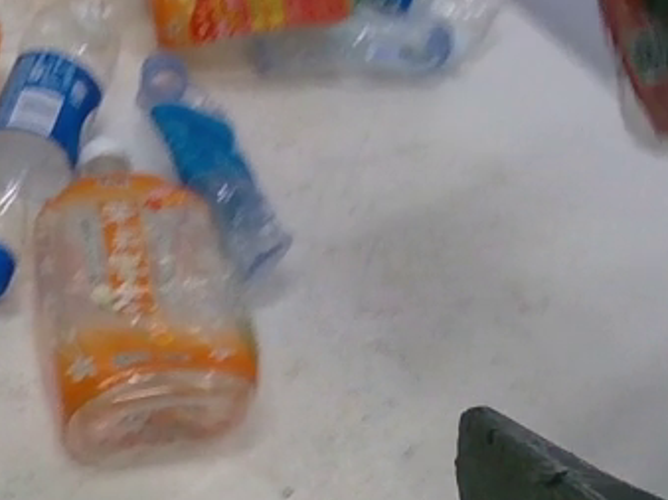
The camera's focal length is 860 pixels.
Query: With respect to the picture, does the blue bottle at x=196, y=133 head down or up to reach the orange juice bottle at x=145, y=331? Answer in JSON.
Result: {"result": "down"}
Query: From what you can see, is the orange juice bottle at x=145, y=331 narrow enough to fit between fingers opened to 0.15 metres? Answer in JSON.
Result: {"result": true}
